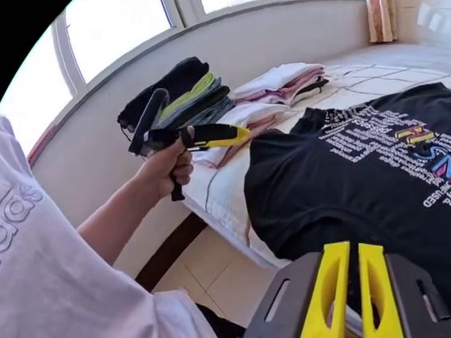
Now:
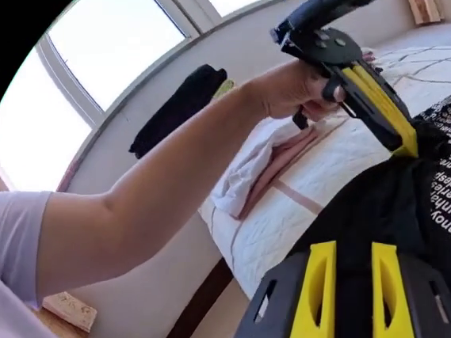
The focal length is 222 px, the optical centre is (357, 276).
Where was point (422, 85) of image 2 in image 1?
[352, 95]
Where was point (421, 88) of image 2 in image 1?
[351, 97]
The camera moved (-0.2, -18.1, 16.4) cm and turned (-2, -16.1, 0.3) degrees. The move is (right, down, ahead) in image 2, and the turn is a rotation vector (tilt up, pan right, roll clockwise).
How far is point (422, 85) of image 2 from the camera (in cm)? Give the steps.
In image 1: (352, 95)
Lens distortion: too large to triangulate
Depth ≈ 36.5 cm
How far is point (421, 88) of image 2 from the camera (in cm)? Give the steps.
In image 1: (351, 97)
Lens distortion: too large to triangulate
Depth ≈ 36.0 cm
